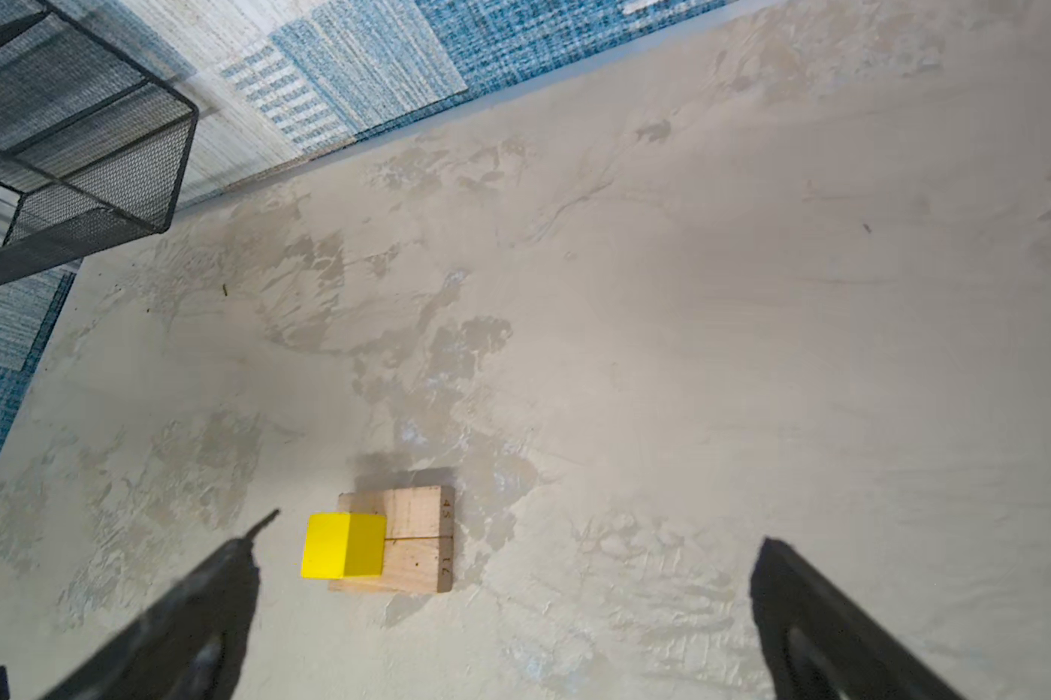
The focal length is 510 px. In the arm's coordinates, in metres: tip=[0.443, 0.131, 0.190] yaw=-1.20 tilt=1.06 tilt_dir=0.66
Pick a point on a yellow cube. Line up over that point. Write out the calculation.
Yellow cube: pixel (340, 550)
Spot straight below the gripper: (677, 588)
Error right in the image: about -0.158 m
Error up in the image: about 0.018 m
Image right, in the arm's axes = (cos(yaw), sin(yaw)) = (cos(-1.20), sin(-1.20)) = (0.362, -0.932)
Image up, in the arm's axes = (-sin(yaw), cos(yaw)) = (0.932, 0.362)
Move = error right * image right + error up * image up = -0.158 * (0.362, -0.932) + 0.018 * (0.932, 0.362) = (-0.040, 0.154) m
Target = tip + move = (0.443, 0.131) + (-0.040, 0.154) = (0.403, 0.285) m
Length of the move = sqrt((-0.040)^2 + 0.154^2) = 0.159 m
Lined up before the move (within 0.02 m)? 0.159 >= 0.02, so no
